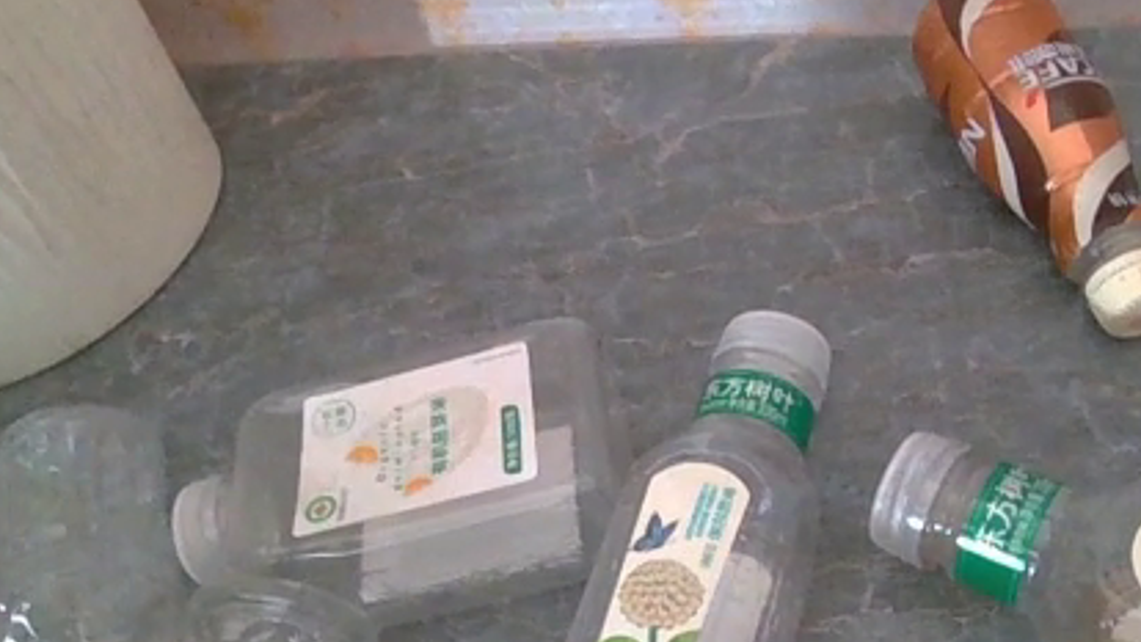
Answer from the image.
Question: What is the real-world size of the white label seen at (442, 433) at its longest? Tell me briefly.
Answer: It's about 3.4 inches long.

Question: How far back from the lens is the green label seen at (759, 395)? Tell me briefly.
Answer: 14.0 inches from the camera.

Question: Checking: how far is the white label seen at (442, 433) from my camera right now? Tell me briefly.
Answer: It's about 14.7 inches away.

